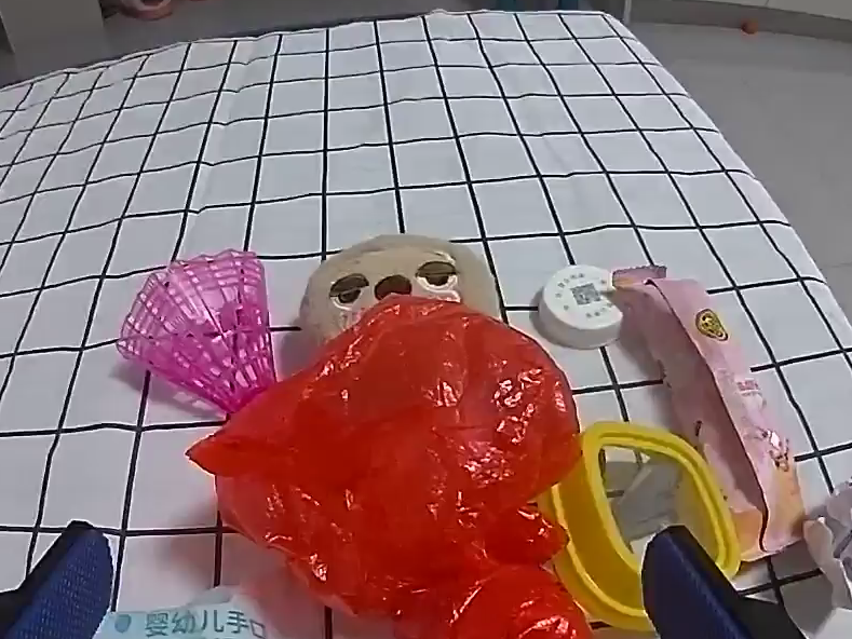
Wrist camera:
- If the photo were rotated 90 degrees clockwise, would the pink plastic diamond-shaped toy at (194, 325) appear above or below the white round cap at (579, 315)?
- above
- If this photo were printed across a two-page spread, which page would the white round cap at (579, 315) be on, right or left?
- right
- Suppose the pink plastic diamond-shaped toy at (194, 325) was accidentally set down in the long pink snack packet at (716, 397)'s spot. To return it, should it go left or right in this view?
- left
